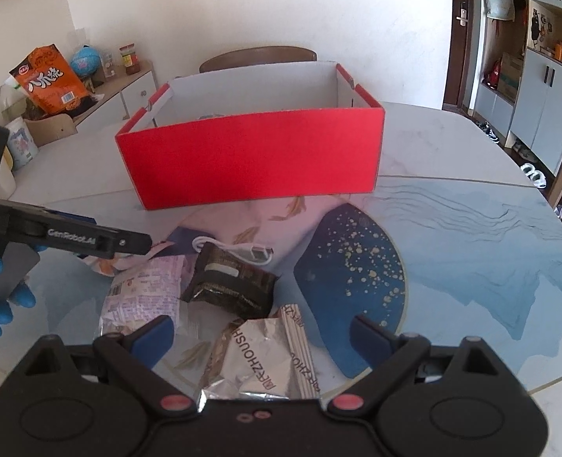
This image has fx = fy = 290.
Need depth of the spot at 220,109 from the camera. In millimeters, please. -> Its depth is about 451 millimeters.
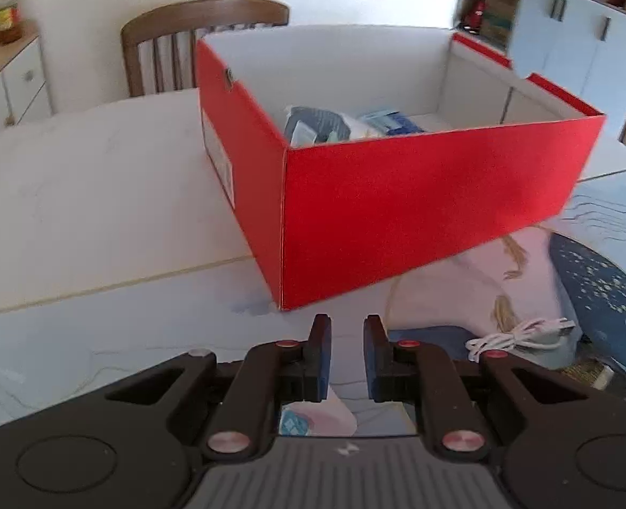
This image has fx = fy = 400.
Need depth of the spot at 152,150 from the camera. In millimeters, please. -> Its depth is about 355 millimeters.
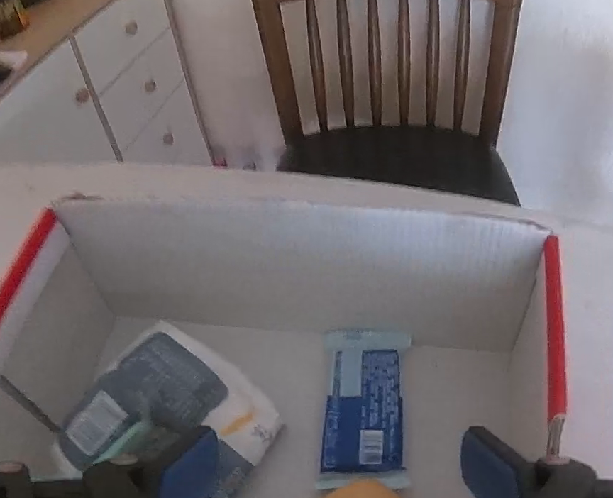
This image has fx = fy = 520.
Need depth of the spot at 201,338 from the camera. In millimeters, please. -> Its depth is about 341 millimeters.
